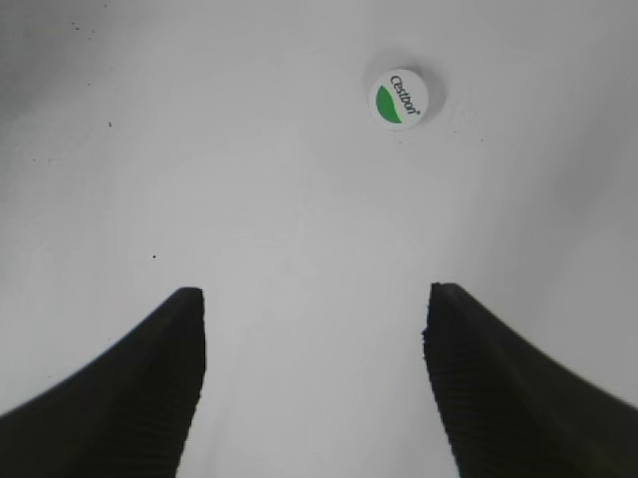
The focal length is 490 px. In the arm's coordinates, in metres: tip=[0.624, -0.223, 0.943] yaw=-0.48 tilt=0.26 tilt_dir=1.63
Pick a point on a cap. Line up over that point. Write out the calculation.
Cap: at (399, 97)
Spot straight below the gripper: (348, 211)
Offset right in the image ~ 0.024 m
Offset up in the image ~ 0.061 m
Image right, in the arm's axes = (cos(yaw), sin(yaw)) = (cos(-0.48), sin(-0.48)) = (0.887, -0.462)
Image up, in the arm's axes = (-sin(yaw), cos(yaw)) = (0.462, 0.887)
Move = offset right * image right + offset up * image up = 0.024 * (0.887, -0.462) + 0.061 * (0.462, 0.887) = (0.049, 0.043) m
Target = tip + move = (0.624, -0.223) + (0.049, 0.043) = (0.673, -0.180) m
Length of the move = sqrt(0.049**2 + 0.043**2) = 0.065 m
Lined up to begin with (within 0.02 m)? 0.065 >= 0.02, so no
